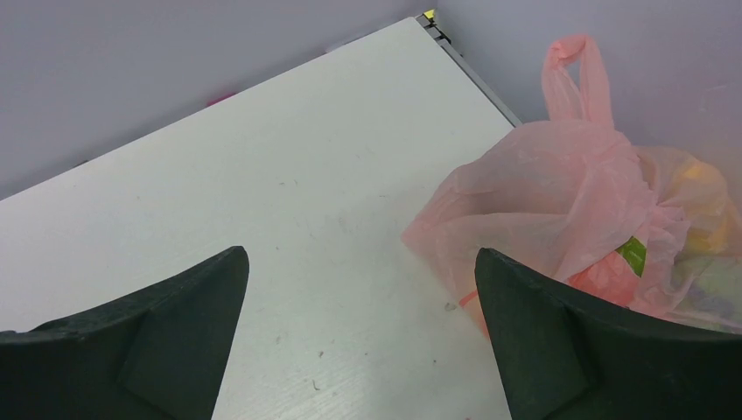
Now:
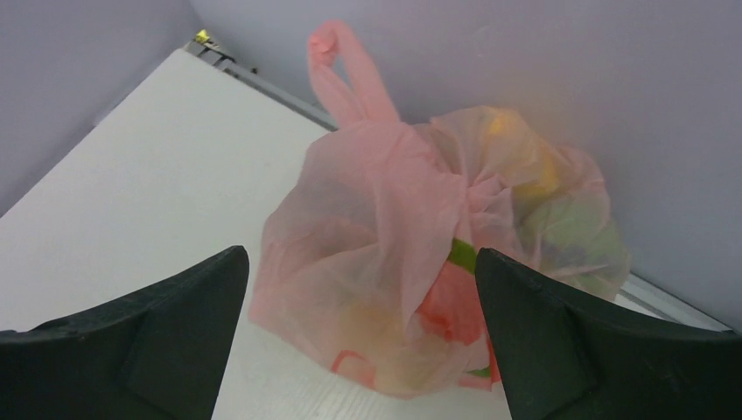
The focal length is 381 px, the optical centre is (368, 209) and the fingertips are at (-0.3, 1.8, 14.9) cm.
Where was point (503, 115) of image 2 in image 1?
[702, 167]
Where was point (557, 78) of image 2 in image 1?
out of view
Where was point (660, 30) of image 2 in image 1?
out of view
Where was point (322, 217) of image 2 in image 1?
[516, 180]
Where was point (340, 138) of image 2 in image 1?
[556, 127]
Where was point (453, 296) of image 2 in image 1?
[606, 279]
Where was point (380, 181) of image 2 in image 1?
[593, 166]
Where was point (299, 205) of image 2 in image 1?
[496, 166]
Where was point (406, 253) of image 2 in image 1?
[586, 229]
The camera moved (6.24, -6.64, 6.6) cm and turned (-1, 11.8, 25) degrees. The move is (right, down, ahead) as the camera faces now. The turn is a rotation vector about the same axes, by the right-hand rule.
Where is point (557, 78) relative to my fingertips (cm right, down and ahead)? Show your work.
Match in image 1: out of view, so can't triangulate
Depth ≈ 25.1 cm
Right of the camera ≈ 12.6 cm
Down from the camera ≈ -8.7 cm
Offset = (right, down, depth) - fingertips = (12.6, -8.7, 25.1) - (-0.3, 1.8, 14.9) = (12.9, -10.5, 10.2) cm
Is that point where the fingertips would close? no
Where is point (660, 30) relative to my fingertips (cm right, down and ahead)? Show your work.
Match in image 1: out of view, so can't triangulate
Depth ≈ 19.3 cm
Right of the camera ≈ 15.0 cm
Down from the camera ≈ -9.2 cm
Offset = (right, down, depth) - fingertips = (15.0, -9.2, 19.3) - (-0.3, 1.8, 14.9) = (15.3, -11.0, 4.4) cm
Is that point where the fingertips would close? no
